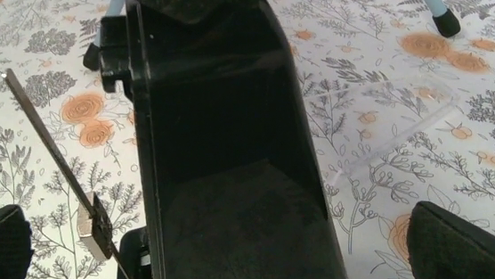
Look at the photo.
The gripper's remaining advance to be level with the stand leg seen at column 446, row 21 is 30.5 cm.
